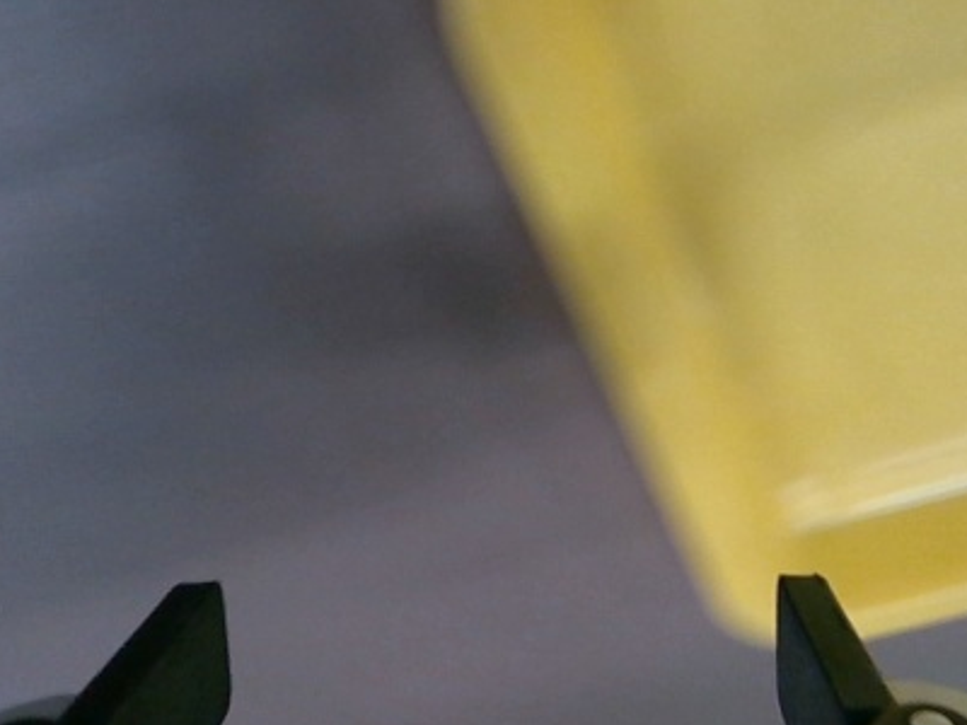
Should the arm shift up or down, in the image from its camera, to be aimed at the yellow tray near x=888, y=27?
Up.
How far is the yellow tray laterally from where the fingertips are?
Something like 8.7 cm to the right.
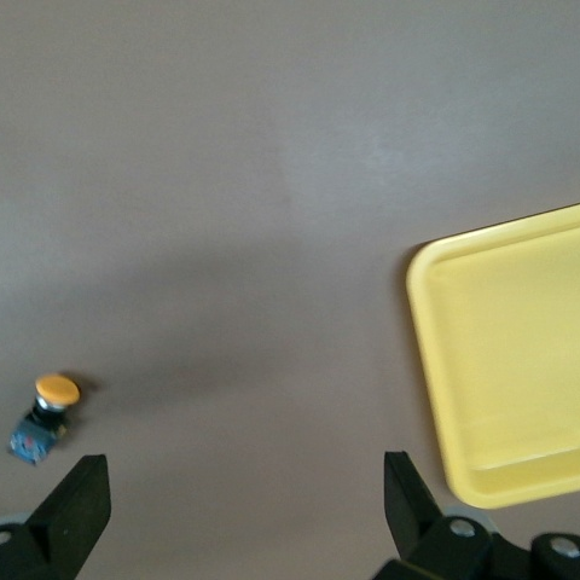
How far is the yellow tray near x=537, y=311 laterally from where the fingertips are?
Something like 26.0 cm to the right.
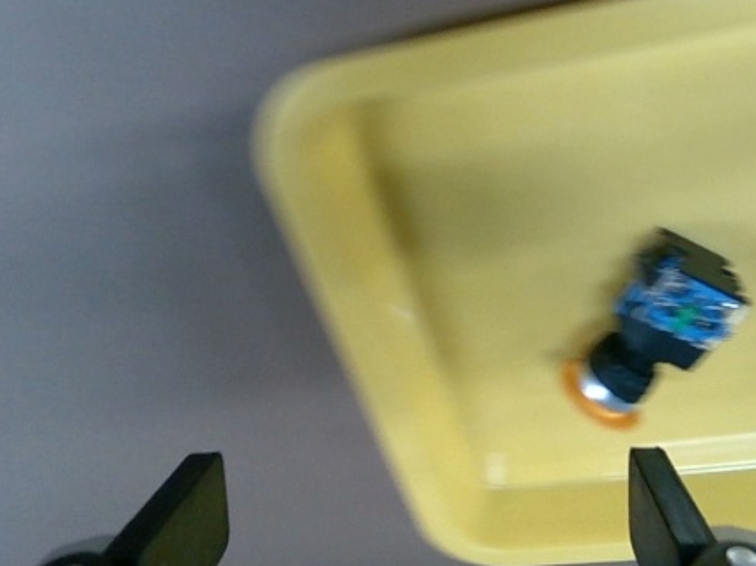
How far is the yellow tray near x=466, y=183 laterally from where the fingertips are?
Something like 0.9 cm to the right.
